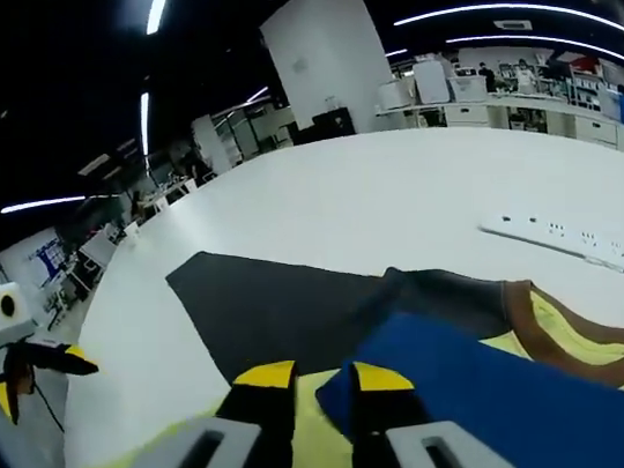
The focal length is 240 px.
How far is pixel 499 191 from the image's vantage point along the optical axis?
0.252 metres

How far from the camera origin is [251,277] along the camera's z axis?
269 millimetres

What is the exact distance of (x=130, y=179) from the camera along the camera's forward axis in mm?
4632

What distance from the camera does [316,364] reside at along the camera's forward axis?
0.475 feet

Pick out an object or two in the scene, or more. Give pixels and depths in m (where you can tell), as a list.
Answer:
- shirt [270,306]: 0.213 m
- white power strip [584,243]

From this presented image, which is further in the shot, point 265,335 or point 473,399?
point 265,335

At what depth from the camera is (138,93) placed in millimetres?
2750

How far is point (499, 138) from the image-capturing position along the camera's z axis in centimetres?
45.6

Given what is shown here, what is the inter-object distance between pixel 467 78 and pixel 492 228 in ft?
6.504

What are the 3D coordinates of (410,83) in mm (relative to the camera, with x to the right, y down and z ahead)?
(894, -1413, 1821)

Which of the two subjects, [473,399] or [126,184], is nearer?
[473,399]

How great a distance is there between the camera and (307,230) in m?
0.325

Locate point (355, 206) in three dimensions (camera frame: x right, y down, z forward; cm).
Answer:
(6.2, -4.0, 34.5)

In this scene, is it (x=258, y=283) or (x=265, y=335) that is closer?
(x=265, y=335)

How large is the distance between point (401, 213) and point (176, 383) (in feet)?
0.996

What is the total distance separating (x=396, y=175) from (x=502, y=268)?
0.288 metres

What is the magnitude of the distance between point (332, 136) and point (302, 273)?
2.389 metres

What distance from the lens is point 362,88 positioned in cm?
226.8
